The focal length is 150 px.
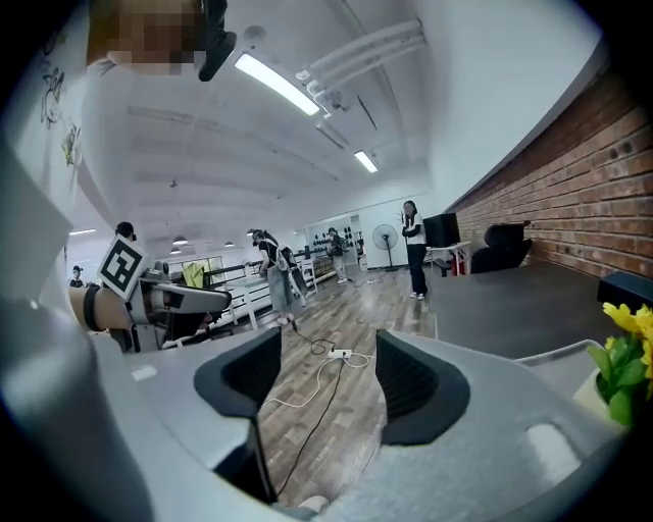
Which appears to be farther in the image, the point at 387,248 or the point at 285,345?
the point at 387,248

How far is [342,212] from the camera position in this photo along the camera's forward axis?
4862mm

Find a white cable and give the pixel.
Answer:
[318,383]

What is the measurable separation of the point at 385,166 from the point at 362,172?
756 millimetres

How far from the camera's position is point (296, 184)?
4523mm

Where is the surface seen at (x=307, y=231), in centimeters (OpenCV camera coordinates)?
(-63.8, -80.1, 493.3)

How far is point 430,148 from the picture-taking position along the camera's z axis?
2.407 metres

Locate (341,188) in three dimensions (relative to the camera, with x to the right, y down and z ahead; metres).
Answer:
(0.454, -2.229, 4.758)

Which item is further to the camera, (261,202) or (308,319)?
(261,202)

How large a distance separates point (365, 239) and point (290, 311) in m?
3.299

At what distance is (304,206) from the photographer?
193.77 inches

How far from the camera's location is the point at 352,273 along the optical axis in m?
4.893

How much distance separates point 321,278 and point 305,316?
1989mm

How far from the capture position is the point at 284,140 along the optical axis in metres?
2.506

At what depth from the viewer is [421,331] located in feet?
4.501

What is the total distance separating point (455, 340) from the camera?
0.999ft

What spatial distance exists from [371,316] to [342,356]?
820mm

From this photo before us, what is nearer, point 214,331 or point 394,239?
point 214,331
